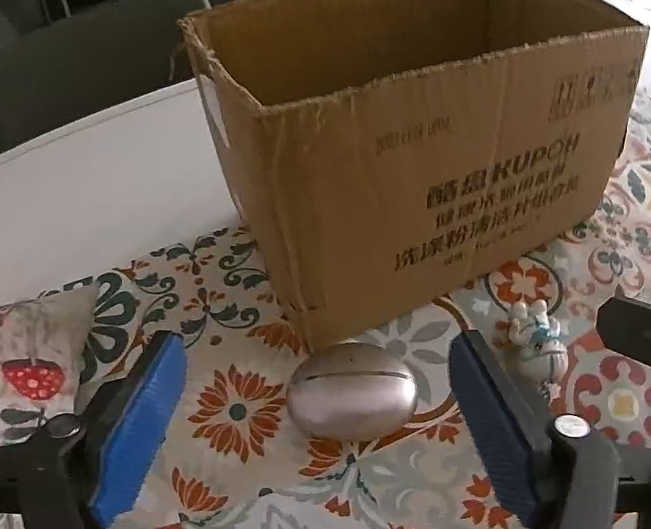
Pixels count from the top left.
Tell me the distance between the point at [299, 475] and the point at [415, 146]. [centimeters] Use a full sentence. In the real scene, the point at [299, 475] and the point at [415, 146] are separated by 16.2 cm, point to point.
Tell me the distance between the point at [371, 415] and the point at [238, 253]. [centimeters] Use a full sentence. In the real scene, the point at [371, 415] and the point at [238, 253] are separated by 15.7 cm, point to point.
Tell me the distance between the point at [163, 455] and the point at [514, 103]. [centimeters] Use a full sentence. In the real scene, the point at [163, 455] and the point at [514, 103] are separated by 24.5 cm, point to point.
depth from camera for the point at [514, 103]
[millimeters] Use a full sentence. From the lens, the point at [514, 103] is about 174 mm away.
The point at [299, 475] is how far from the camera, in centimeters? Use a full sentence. The distance from the camera to the point at [299, 475] is 20.6 cm.
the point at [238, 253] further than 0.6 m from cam Nope
